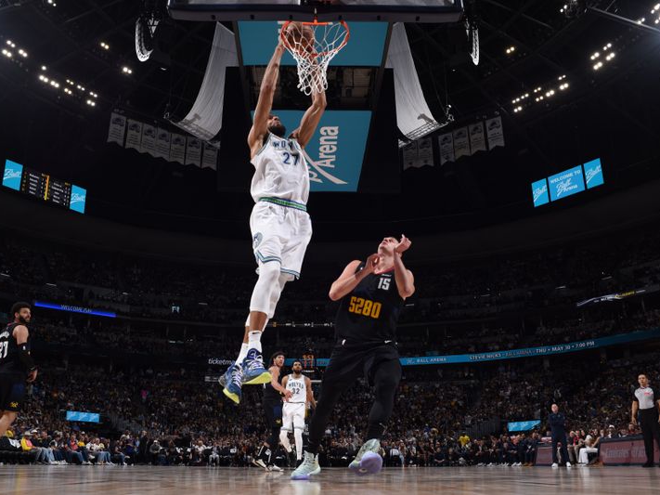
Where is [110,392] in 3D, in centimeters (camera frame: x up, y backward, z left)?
(-889, -3433, 1346)

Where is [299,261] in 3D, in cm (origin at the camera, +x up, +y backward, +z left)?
(-14, -556, 30)

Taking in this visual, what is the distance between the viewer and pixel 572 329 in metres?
36.0

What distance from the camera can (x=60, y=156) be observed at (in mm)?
34572

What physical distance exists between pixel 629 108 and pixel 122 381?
1358 inches

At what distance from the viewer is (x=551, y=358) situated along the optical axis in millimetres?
37903

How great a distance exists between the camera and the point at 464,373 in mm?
40035

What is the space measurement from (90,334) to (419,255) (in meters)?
24.1

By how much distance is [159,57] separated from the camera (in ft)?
72.0

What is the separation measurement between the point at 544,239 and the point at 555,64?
1600 cm

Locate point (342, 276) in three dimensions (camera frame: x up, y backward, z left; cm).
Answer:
(-29, -576, -13)

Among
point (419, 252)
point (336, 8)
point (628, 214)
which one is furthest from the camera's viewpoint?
point (419, 252)

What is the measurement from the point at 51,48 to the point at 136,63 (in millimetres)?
3819

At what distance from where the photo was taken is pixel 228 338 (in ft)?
136

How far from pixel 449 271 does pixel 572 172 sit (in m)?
12.6

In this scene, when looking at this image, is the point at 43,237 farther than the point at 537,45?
Yes

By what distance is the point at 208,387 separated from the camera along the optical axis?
3773 centimetres

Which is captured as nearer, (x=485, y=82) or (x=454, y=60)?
(x=454, y=60)

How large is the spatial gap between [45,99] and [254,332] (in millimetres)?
28943

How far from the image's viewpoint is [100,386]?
3444cm

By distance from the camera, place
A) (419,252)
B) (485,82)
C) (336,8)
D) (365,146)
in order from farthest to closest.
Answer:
(419,252), (485,82), (365,146), (336,8)

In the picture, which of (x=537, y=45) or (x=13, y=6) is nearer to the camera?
(x=13, y=6)

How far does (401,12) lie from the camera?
637 centimetres
